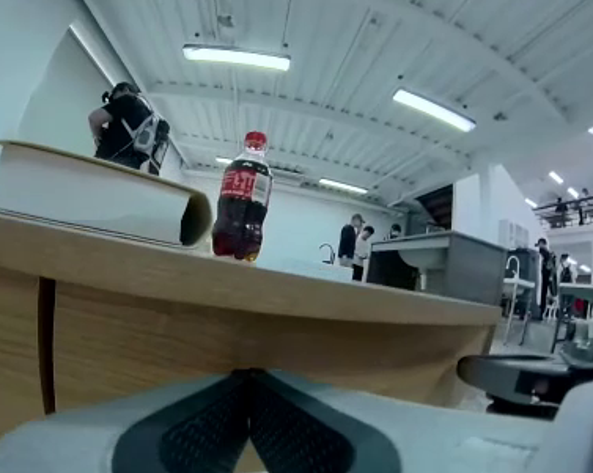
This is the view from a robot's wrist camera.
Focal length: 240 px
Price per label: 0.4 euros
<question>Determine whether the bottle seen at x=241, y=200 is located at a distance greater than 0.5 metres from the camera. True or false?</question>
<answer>False.</answer>
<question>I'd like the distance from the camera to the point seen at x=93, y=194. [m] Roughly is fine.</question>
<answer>Its depth is about 0.1 metres.</answer>
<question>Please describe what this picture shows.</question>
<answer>The picture shows a bottle of dark liquid with a red cap beside a pale, box-like object on a wooden surface, with a black gripper in the foreground and several people in a large white room behind.</answer>
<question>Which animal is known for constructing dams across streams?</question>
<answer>The beaver</answer>
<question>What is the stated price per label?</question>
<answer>0.4 euros</answer>
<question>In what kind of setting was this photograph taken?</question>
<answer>It was taken in a large indoor space with white walls and bright ceiling lights.</answer>
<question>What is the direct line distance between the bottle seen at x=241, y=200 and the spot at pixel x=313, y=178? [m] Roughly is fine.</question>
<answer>About 5.7 metres, straight-line.</answer>
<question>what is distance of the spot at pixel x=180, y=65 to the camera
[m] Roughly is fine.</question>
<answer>Roughly 2.7 metres.</answer>
